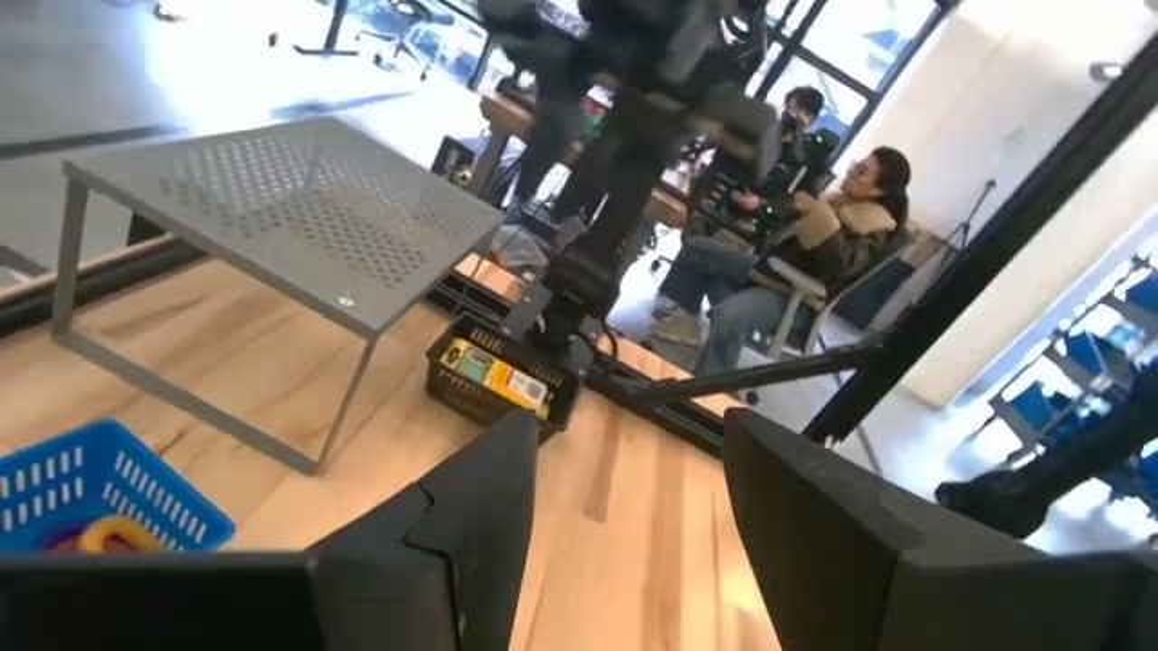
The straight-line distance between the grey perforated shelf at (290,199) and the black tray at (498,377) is 10.6 inches.
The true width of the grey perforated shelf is 9.2 inches.
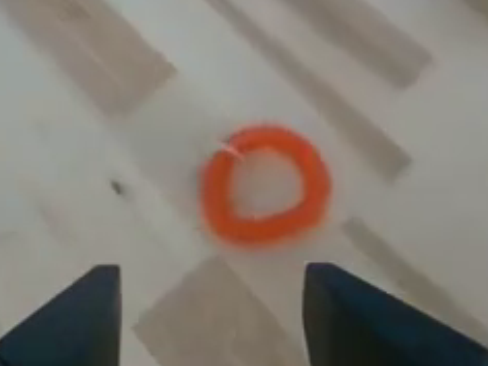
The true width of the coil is 2.2 inches.
